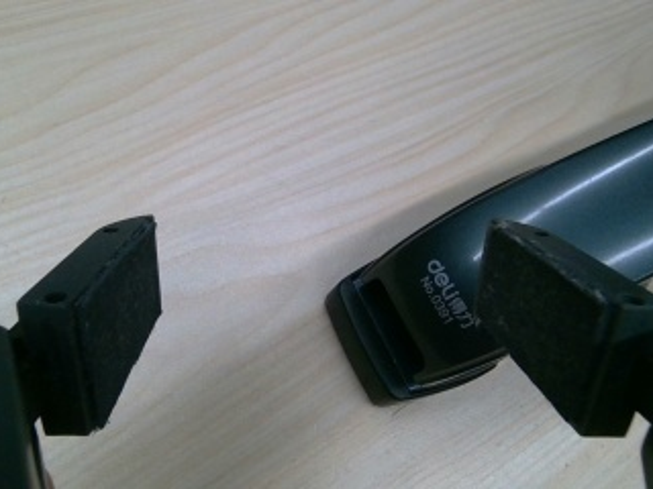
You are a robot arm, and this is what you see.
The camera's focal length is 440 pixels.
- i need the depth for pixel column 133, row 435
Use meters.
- That's 0.136 meters.
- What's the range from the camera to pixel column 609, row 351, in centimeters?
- Approximately 7.4 centimeters.
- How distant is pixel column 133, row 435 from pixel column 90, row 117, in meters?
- Estimated: 0.130 meters.
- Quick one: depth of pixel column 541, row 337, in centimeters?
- 8.7 centimeters.
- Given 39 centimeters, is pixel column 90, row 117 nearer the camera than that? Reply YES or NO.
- YES.
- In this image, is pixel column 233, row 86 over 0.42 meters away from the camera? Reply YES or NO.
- NO.
